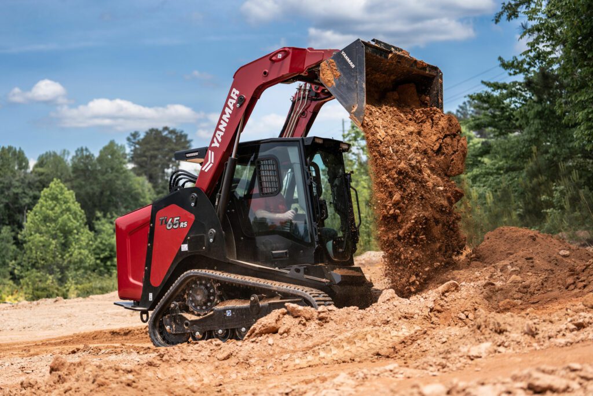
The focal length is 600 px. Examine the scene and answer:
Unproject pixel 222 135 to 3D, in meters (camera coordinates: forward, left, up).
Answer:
(7.45, 0.92, 0.76)

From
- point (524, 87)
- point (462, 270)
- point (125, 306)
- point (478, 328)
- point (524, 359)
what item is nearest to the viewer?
point (524, 359)

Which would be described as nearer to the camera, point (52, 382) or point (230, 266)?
point (52, 382)

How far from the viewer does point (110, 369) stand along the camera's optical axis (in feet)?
16.9

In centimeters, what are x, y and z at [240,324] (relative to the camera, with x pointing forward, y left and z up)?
(678, 63, -142)

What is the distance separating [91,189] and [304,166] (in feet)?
194

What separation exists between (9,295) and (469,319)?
18.7 m

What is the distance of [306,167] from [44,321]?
8487 millimetres

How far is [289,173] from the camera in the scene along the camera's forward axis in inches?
273

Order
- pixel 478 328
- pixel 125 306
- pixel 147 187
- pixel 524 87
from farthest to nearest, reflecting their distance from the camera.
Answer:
1. pixel 147 187
2. pixel 524 87
3. pixel 125 306
4. pixel 478 328

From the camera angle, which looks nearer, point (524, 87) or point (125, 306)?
point (125, 306)

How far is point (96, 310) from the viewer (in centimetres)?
1424

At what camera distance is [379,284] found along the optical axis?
889 centimetres

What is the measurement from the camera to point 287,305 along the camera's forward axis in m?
6.27

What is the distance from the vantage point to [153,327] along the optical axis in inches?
301

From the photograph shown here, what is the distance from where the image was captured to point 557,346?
4.38m

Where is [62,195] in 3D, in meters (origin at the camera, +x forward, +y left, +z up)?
(49.03, 19.02, 0.19)

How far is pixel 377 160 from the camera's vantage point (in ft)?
21.3

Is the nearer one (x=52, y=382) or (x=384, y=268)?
(x=52, y=382)

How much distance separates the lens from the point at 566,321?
478 cm

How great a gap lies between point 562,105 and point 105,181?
183 feet

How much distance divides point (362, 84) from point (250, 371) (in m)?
3.14

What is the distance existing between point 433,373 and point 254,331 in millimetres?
2525
